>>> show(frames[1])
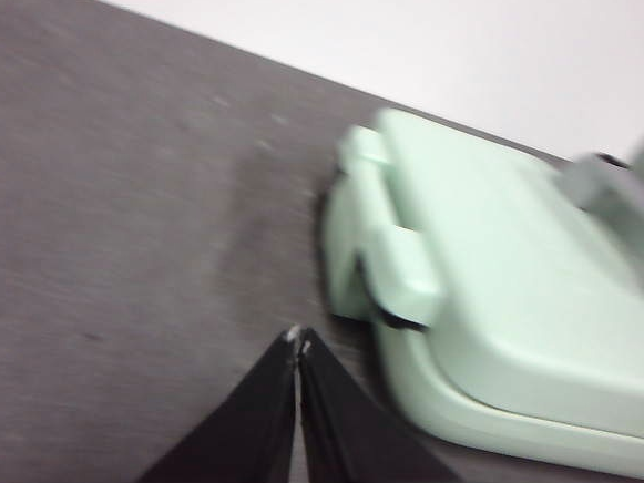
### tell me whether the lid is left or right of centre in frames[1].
Right.

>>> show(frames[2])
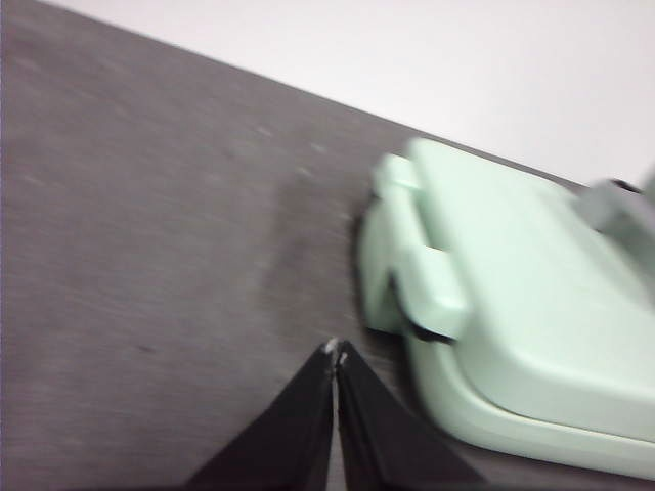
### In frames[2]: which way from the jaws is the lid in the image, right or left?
Right.

